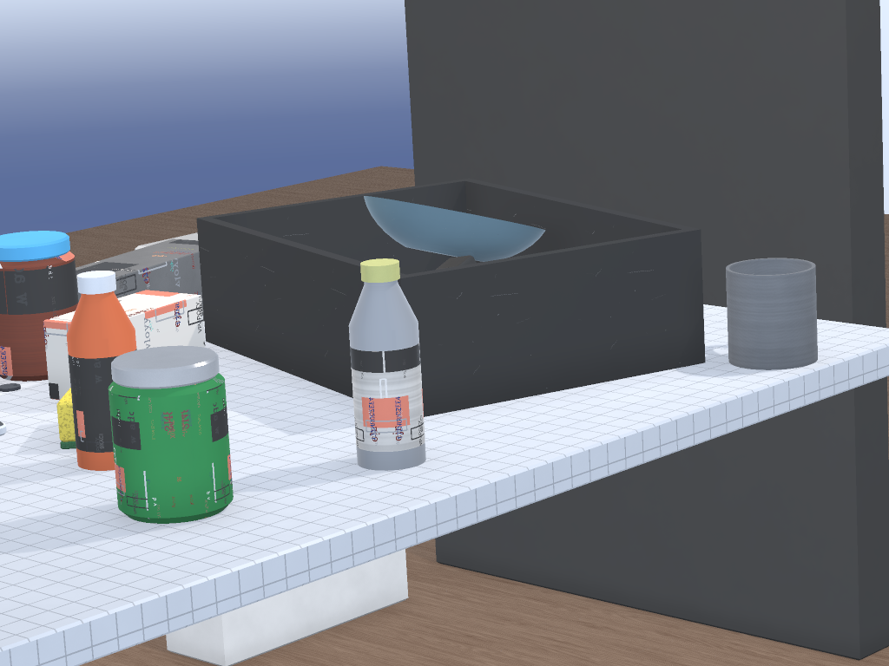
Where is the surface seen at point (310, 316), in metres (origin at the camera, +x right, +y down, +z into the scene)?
(-0.118, -0.015, 2.375)

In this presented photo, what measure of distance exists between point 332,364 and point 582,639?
181.1 centimetres

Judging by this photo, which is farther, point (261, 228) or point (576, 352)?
point (261, 228)

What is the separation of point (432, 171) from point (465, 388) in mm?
2084

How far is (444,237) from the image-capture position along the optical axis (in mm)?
2451

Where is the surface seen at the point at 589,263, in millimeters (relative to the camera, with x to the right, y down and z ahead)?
(124, -60, 2307)

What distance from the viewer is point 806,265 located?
2.380 m

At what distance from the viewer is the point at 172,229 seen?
778.9 cm

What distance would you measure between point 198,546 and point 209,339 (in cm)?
67.4

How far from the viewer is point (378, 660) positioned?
4041mm

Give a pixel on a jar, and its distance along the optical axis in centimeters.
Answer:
[170, 434], 195.9 centimeters

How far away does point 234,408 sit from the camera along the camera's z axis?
231.3 cm

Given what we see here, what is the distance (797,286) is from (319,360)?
16.62 inches

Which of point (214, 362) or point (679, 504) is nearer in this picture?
point (214, 362)

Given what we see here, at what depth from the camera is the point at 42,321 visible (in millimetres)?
2441

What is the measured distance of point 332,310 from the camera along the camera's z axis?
233.6 cm

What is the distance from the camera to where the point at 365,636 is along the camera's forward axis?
13.628 feet

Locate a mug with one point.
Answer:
[772, 313]

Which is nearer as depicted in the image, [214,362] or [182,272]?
[214,362]
